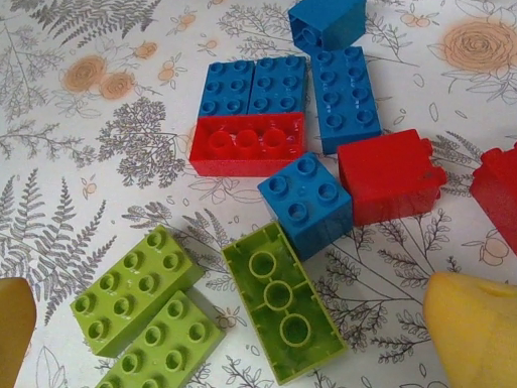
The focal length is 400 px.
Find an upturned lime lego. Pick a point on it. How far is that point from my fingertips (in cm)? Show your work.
Where the fingertips would meet: pixel (229, 295), depth ≈ 9.3 cm
Upturned lime lego: pixel (282, 312), depth ≈ 17.4 cm
Ahead = object depth − fingertip depth = 17.4 − 9.3 = 8.1 cm
Right of the fingertips ≈ 2.5 cm
Down from the fingertips ≈ 3.9 cm
Total distance = √(ahead² + right² + down²) = √(8.1² + 2.5² + 3.9²) = 9.3 cm
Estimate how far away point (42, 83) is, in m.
0.343
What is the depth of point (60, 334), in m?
0.217
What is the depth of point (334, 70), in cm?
23.6
